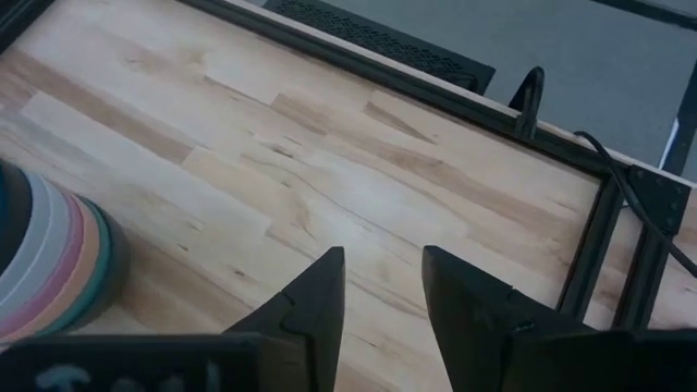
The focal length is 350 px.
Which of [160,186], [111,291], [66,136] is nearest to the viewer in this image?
[111,291]

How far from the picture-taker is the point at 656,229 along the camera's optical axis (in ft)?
1.25

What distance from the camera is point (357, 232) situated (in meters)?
0.42

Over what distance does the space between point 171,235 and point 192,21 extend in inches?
13.27

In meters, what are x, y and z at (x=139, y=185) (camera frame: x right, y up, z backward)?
(-0.271, 0.016, -0.454)

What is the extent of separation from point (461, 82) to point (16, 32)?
809mm

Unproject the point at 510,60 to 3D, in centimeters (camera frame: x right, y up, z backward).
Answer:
(69.4, 59.5, -151.9)

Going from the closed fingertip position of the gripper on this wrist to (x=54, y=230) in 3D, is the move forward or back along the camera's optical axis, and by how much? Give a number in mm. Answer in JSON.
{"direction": "forward", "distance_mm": 169}

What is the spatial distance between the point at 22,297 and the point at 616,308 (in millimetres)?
539

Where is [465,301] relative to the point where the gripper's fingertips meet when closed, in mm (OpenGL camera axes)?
(14, -3, 35)

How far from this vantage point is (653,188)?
15.34 inches

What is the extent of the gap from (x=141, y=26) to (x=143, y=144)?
0.21 meters

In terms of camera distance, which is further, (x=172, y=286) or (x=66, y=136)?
(x=66, y=136)

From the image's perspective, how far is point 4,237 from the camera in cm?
24.8

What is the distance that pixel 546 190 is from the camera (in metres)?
0.42

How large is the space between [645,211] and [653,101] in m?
1.43

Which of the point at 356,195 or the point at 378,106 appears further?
the point at 378,106

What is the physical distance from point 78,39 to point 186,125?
10.02 inches

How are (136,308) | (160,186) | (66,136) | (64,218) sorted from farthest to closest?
(66,136) > (160,186) > (136,308) > (64,218)

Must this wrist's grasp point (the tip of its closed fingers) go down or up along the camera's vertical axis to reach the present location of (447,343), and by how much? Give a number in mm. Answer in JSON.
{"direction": "down", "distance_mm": 17}

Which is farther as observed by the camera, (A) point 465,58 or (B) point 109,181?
(A) point 465,58

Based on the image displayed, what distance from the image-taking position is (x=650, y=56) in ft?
4.88

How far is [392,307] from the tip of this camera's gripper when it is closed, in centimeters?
29.9

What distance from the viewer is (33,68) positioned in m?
0.53

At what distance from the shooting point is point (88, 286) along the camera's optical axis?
1.030 feet

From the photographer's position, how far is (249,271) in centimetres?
41.0

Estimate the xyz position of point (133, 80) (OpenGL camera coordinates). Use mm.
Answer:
(-315, 172, -509)
